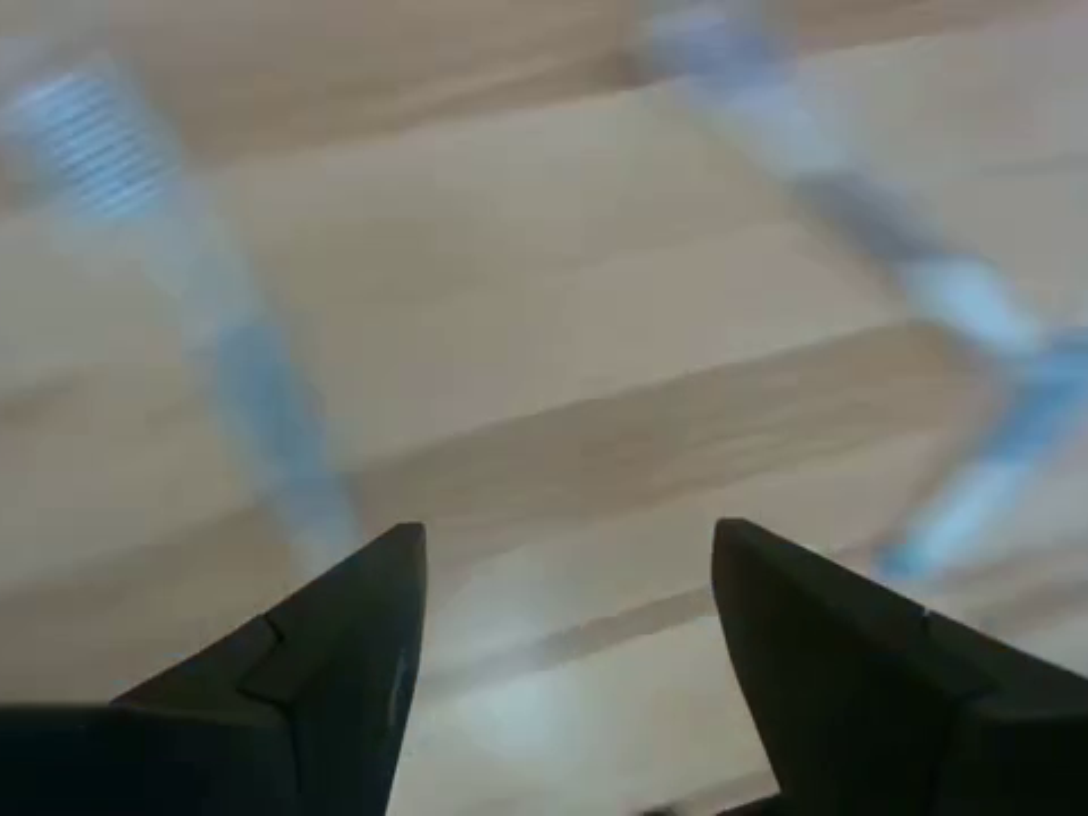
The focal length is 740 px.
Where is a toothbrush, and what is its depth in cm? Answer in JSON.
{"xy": [78, 128], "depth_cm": 16.8}
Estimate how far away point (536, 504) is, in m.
0.245
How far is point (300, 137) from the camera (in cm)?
18.0
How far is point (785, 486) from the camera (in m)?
0.269
